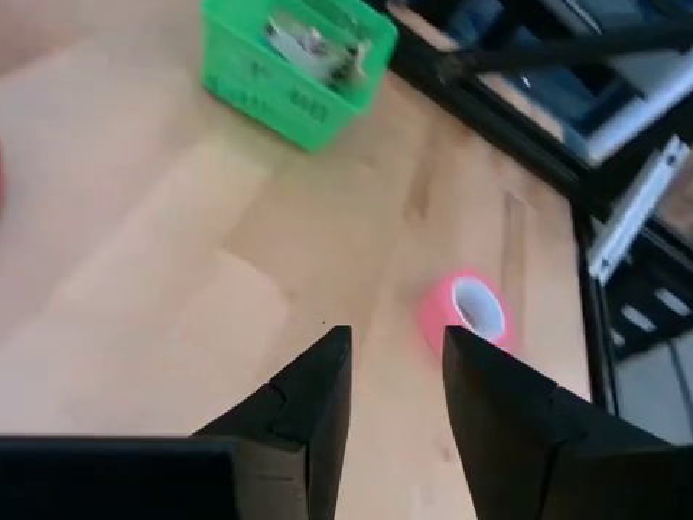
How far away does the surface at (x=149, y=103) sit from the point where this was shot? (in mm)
292 millimetres

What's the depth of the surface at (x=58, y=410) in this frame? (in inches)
7.1 inches

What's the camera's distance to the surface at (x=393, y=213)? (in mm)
353 millimetres

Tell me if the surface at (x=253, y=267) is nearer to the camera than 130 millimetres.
No

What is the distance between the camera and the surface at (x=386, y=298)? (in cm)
30.0 centimetres

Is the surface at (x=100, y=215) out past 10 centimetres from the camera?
Yes

